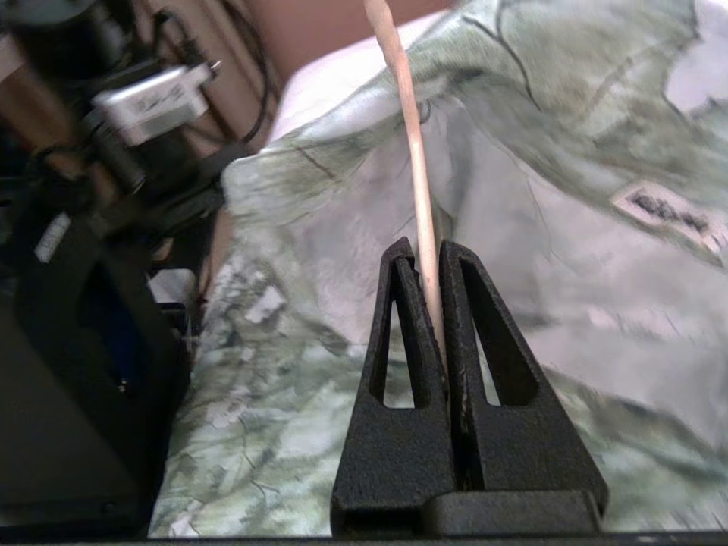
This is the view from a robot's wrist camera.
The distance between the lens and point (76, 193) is 348mm.
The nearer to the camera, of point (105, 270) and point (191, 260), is point (105, 270).
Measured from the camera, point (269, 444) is 369mm away.
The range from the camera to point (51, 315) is 312mm.
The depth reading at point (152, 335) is 460mm.
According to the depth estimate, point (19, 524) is 398mm from the camera.
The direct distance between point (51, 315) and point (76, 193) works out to 88mm.
